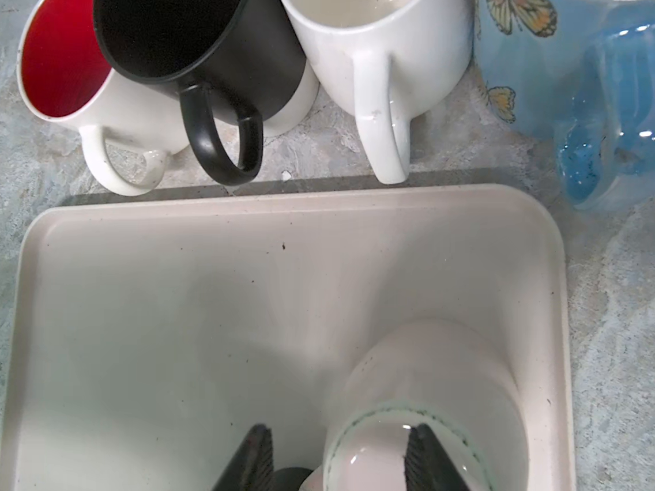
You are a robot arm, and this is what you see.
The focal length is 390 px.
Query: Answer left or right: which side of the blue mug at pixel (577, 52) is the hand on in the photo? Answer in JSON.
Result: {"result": "left"}
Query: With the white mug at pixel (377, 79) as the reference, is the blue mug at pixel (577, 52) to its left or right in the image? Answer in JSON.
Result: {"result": "right"}
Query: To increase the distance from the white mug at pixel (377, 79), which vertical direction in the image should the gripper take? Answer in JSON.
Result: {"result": "down"}
